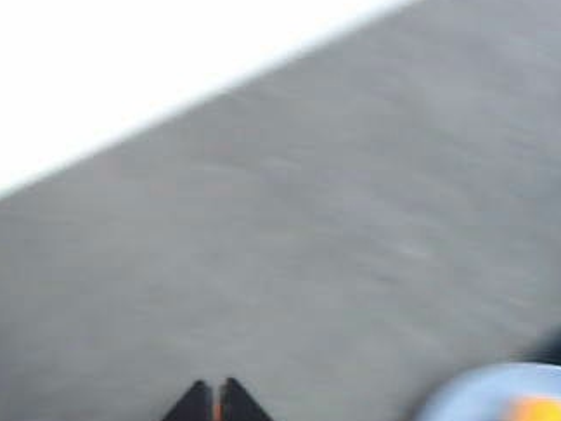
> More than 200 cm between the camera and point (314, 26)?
No.
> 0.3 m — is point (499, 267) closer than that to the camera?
No.
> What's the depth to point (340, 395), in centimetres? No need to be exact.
Point (340, 395) sits about 58 cm away.
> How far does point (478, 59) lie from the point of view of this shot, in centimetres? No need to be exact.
Looks like 90 cm.
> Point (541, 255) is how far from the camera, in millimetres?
691 mm.
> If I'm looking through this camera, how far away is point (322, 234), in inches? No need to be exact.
Roughly 28 in.
